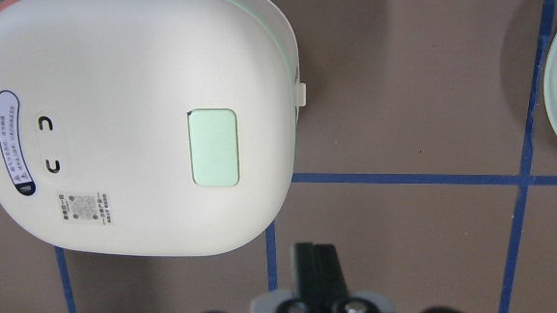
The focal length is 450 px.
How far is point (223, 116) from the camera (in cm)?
23.6
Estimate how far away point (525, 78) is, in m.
0.397
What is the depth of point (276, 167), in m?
0.253
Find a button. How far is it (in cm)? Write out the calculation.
Location: (212, 127)
Opposite edges: (211, 109), (215, 186)
Span in the image = sqrt((215 - 211)^2 + (186 - 109)^2) = 77 px
Real span: about 4.4 cm
Depth = focal length * real span / span in the image = 450 * 4.4 / 77 = 25.7 cm
